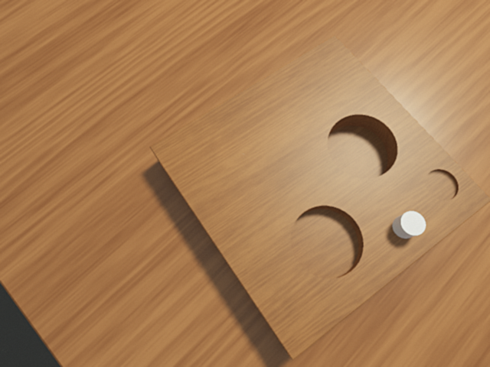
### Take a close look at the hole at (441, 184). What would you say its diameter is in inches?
1

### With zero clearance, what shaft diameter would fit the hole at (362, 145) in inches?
2

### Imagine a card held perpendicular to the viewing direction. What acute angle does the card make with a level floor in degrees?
18

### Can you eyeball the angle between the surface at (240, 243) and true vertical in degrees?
90

